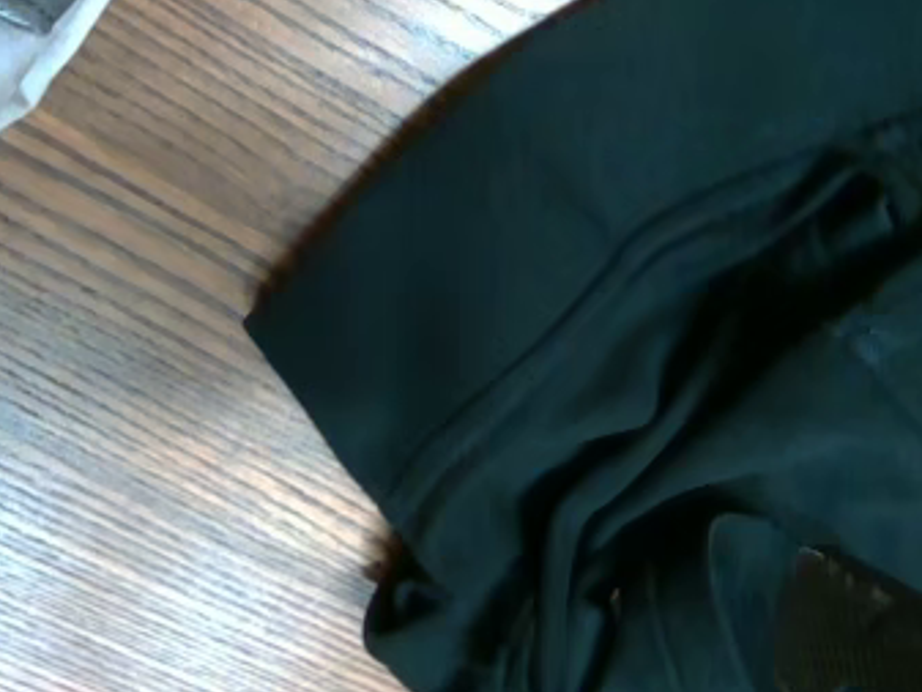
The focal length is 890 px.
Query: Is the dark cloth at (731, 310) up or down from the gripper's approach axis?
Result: down
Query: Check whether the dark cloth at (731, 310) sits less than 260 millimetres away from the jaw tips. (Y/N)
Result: Y
